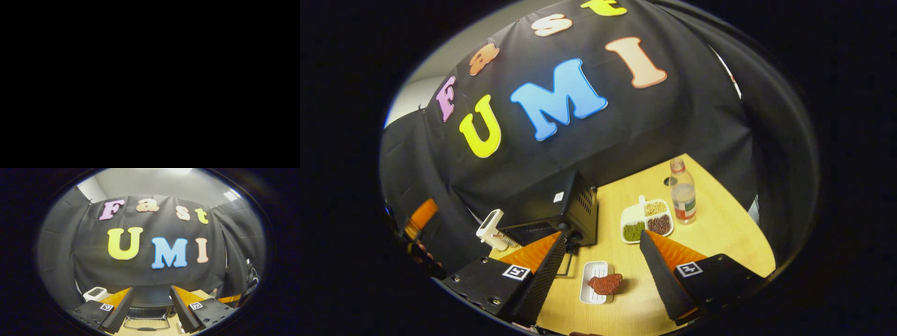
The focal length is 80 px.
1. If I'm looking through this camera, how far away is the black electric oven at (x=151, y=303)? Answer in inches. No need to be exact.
Approx. 13 in.
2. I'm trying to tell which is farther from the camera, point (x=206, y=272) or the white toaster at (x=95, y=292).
Point (x=206, y=272).
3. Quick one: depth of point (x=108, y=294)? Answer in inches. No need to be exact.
Approx. 24 in.
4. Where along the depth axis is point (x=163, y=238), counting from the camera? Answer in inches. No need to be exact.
Approx. 27 in.
